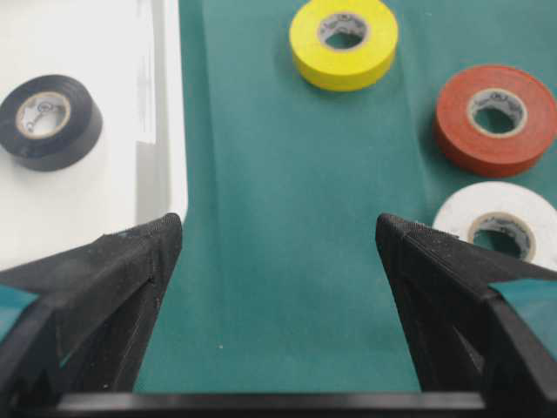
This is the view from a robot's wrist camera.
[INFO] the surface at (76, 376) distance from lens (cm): 12.4
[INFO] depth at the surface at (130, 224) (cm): 35.6
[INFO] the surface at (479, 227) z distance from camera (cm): 32.0
